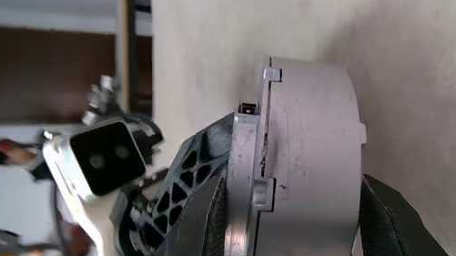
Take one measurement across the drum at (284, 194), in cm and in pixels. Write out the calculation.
True size ≈ 3.3 cm
Opposite edges: (227, 190), (360, 201)
Size in the image = sqrt((360 - 227)^2 + (201 - 190)^2) = 133 px
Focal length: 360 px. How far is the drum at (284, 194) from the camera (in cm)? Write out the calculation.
Depth = focal length * true size / size in the image = 360 * 3.3 / 133 = 8.9 cm
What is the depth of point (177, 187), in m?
0.153
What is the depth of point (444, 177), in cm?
12.5
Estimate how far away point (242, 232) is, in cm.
9.3
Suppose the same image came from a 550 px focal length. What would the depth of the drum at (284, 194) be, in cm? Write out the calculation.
Depth = focal length * true size / size in the image = 550 * 3.3 / 133 = 13.6 cm
